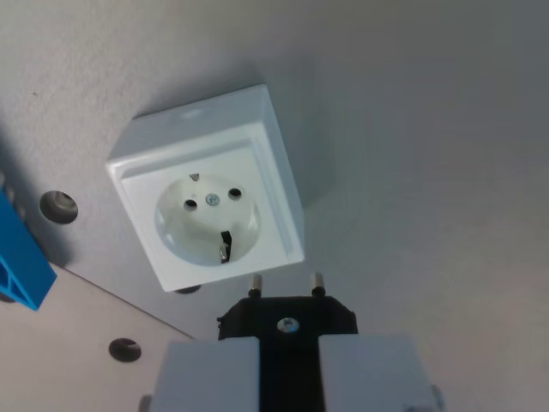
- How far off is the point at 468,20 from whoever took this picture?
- Approx. 21.2 centimeters
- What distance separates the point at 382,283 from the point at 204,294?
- Approx. 9.0 centimeters
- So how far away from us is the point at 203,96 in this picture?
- Approx. 22.7 centimeters
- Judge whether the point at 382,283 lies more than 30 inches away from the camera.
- No
